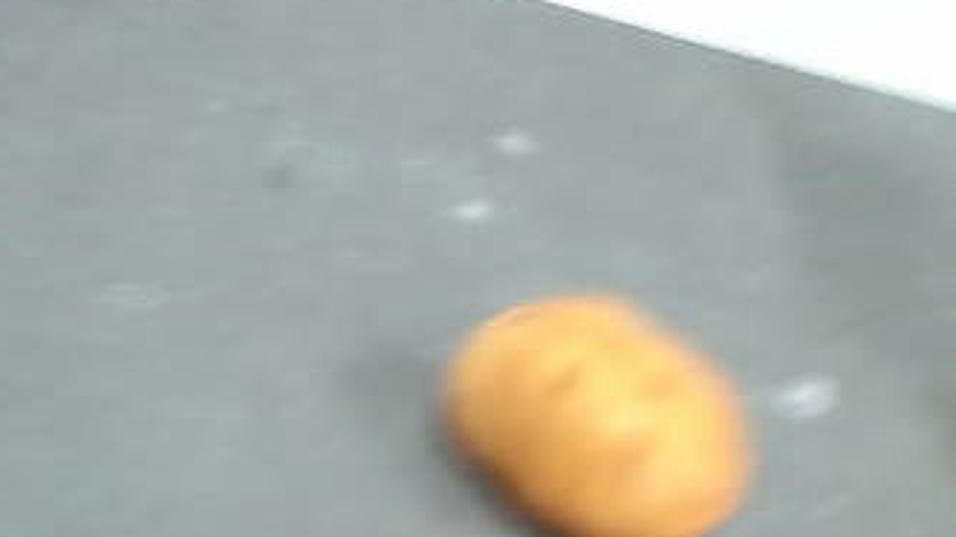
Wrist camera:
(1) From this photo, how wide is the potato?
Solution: Approximately 3.5 inches.
